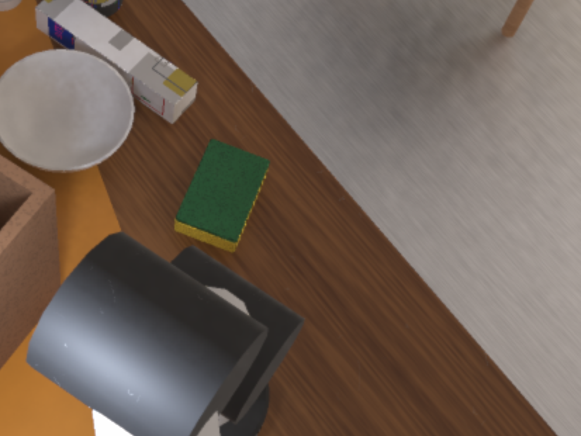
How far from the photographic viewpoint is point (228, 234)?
3.796 feet

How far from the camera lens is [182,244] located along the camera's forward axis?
1.177m

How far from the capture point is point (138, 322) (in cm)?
66.3

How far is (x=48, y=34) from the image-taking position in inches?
49.74

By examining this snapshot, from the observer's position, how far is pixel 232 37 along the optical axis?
2117 mm

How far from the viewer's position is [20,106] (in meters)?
1.204

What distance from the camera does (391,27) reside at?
2.186 meters

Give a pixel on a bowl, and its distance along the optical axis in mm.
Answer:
(62, 110), 1222 mm

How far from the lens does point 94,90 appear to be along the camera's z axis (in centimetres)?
122.4

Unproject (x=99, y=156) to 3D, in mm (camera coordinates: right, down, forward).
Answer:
(-202, -65, 1186)
